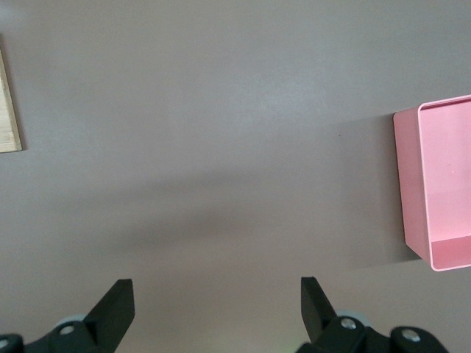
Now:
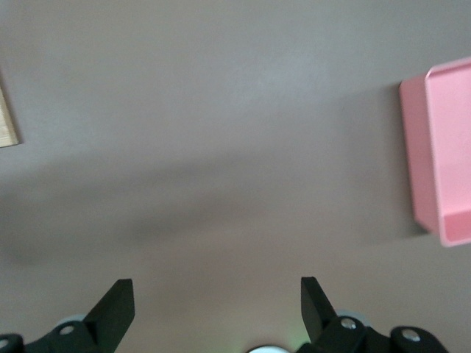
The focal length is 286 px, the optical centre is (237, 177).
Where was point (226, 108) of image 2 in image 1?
[228, 128]
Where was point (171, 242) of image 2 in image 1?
[166, 255]
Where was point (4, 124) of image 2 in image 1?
[9, 130]
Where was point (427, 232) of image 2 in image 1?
[417, 257]
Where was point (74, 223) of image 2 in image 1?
[70, 232]
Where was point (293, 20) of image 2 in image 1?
[296, 50]
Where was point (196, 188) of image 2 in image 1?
[195, 203]
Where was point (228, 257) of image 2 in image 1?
[222, 273]
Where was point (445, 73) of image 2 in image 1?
[435, 107]
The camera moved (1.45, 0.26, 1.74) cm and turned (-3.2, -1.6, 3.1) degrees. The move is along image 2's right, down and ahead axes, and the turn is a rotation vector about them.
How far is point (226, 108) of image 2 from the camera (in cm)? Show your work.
Same point in image 1: (228, 128)
Lens distortion: small
With the camera's turn undone = (228, 128) rotated by (3.2, 1.6, -3.1) degrees = (233, 112)
Parallax in x = 233 - 226 = 7 px, too small to triangulate
Depth ≈ 58.1 cm
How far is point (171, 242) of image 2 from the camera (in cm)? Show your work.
Same point in image 1: (166, 255)
Lens distortion: small
With the camera's turn undone = (166, 255) rotated by (3.2, 1.6, -3.1) degrees = (179, 241)
Parallax in x = 179 - 171 = 8 px, too small to triangulate
Depth ≈ 64.9 cm
